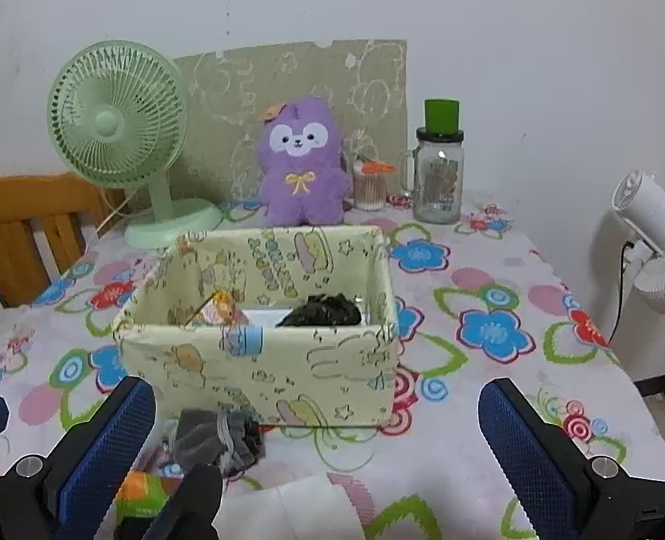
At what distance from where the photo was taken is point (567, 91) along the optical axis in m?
0.61

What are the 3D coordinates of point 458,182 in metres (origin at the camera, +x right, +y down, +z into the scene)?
(0.187, -0.128, 0.561)

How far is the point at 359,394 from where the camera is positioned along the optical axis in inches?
10.30

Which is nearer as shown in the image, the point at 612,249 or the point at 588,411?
the point at 588,411

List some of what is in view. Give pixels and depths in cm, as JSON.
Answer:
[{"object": "pale yellow cartoon-printed fabric box", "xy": [260, 343], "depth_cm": 23.9}, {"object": "green cap", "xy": [441, 117], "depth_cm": 52.3}, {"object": "flowered tablecloth", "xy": [501, 335], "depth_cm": 36.6}, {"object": "bunched grey sock-like cloth", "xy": [215, 437], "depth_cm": 24.2}, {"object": "green patterned board", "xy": [292, 82], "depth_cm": 63.0}, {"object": "rolled white cloth", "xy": [292, 527], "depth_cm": 18.4}]

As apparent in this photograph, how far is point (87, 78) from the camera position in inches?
16.08

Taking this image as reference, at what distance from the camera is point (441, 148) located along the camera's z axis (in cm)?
54.0

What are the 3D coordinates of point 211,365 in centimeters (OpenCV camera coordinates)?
(-7.9, 6.3, 25.0)

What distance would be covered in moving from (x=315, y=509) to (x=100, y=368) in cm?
26.8

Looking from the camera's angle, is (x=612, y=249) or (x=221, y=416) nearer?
(x=221, y=416)

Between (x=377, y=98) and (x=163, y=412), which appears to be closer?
(x=163, y=412)

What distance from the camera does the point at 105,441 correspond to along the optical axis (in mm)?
78

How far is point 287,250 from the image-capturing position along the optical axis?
373mm

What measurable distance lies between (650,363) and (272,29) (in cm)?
139.8

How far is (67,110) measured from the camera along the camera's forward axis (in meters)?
0.43

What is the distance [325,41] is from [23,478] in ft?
2.25

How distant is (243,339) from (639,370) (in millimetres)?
1327

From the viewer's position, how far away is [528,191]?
710mm
